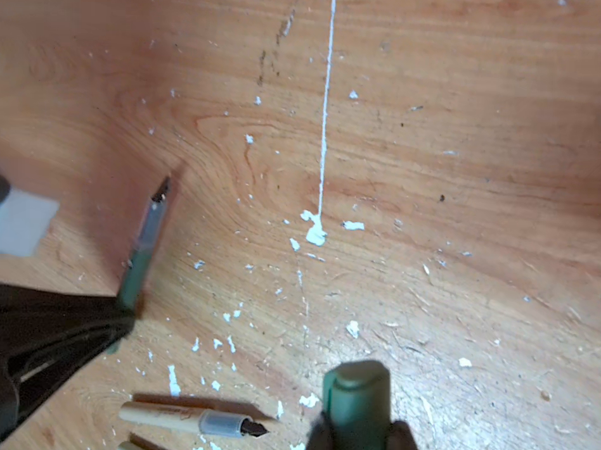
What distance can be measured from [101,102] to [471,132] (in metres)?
0.245

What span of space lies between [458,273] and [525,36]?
0.084 m

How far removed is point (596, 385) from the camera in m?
0.133

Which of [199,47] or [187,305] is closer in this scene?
[199,47]

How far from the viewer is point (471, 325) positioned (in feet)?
0.517

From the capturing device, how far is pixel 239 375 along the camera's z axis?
0.239 meters

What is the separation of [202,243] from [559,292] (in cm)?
18.1

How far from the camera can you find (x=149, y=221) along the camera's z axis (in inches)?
10.45

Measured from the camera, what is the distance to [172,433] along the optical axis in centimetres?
28.1

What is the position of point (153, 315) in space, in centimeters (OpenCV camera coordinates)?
(-8.8, 5.1, 28.2)

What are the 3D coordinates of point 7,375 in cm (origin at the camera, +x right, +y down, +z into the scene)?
(-12.2, 5.9, 20.5)

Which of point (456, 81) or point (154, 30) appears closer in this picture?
point (456, 81)

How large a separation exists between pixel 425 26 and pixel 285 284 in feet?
0.417

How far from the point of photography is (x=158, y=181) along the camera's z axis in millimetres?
268

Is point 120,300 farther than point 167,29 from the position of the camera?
Yes

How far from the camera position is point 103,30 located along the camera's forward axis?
28.8cm

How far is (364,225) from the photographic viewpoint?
0.601 ft

